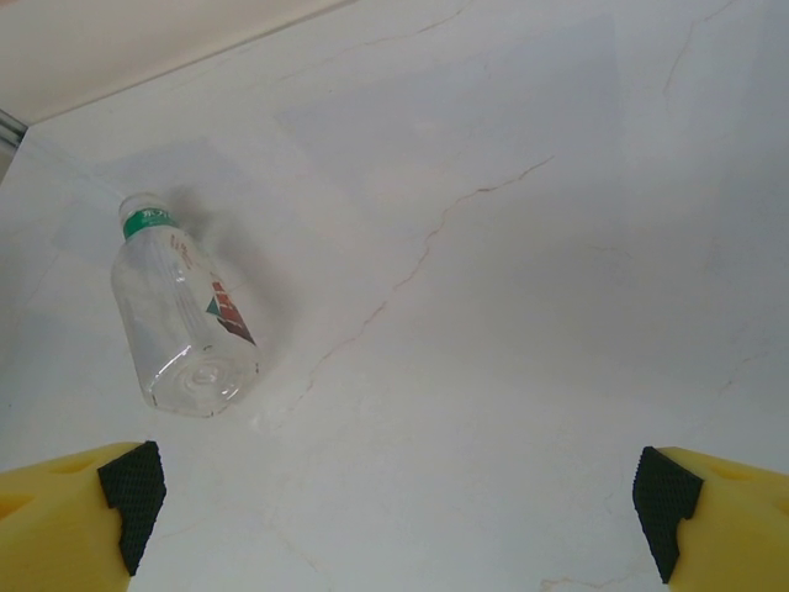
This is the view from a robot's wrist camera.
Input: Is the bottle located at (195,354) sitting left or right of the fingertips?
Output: left
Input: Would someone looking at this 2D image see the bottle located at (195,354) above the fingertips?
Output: yes
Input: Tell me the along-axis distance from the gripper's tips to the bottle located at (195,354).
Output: 0.153 metres
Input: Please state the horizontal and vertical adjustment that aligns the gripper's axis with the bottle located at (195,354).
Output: left: 0.111 metres; down: 0.076 metres
